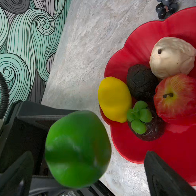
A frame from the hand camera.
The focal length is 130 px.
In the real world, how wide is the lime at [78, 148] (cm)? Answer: 4.4 cm
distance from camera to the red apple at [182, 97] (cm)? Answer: 17.3 cm
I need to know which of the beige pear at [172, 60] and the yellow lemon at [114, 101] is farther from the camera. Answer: The yellow lemon
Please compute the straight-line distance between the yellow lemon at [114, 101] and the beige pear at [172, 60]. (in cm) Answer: 11.1 cm
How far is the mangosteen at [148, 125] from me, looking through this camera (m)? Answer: 0.209 m
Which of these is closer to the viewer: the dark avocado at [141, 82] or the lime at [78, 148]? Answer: The lime
